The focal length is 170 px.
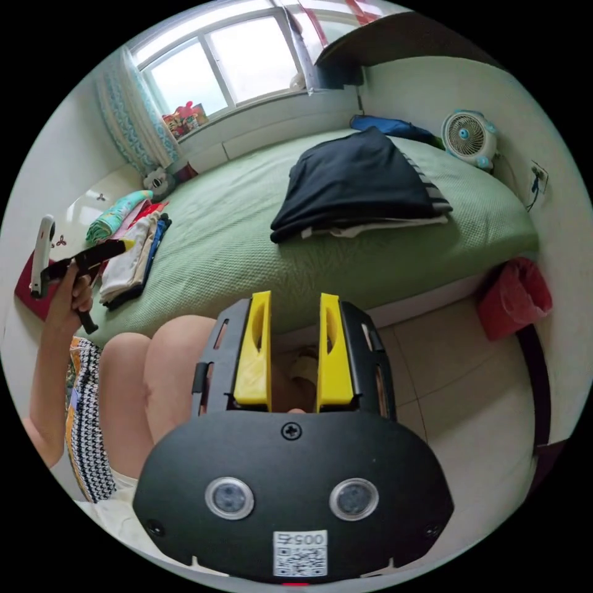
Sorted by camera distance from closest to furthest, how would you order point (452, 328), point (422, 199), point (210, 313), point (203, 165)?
point (422, 199), point (210, 313), point (452, 328), point (203, 165)

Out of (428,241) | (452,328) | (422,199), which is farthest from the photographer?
(452,328)

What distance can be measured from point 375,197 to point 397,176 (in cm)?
8.9

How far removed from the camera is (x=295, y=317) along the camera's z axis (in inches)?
12.70

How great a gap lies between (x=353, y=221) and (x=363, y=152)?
209 millimetres

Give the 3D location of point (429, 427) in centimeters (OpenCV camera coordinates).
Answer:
(46.1, 44.6, 40.3)

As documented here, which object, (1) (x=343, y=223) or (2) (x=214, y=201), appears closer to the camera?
(1) (x=343, y=223)

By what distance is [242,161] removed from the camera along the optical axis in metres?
0.977

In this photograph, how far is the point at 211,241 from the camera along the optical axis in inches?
15.58

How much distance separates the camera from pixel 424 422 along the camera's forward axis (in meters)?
0.420

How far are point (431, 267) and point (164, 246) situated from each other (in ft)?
2.545

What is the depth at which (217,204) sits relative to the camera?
53.4 centimetres

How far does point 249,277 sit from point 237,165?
3.664 ft

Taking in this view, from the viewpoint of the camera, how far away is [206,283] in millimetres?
329

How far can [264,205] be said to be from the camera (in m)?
0.413

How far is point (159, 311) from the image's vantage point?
34.3 cm

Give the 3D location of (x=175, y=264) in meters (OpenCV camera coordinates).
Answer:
(-0.347, -0.103, 0.406)

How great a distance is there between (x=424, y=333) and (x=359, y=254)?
0.549m

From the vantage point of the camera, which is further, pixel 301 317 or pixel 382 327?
pixel 382 327

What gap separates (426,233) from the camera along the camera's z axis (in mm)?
252

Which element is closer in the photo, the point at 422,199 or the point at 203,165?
the point at 422,199

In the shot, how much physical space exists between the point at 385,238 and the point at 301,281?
16.5 centimetres

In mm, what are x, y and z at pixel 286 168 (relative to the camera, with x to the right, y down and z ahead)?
(-50, -509, 551)
